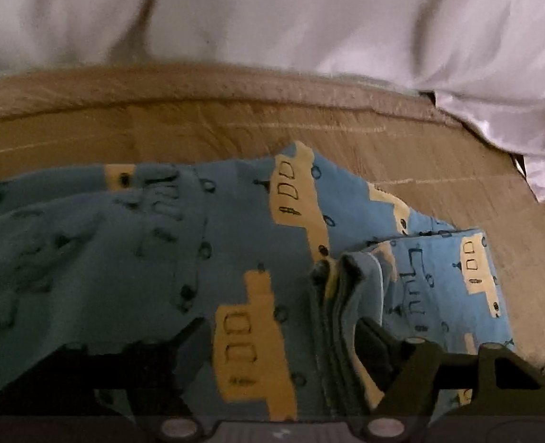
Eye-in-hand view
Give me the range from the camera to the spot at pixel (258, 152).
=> 261 millimeters
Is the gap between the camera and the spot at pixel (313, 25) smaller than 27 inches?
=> yes
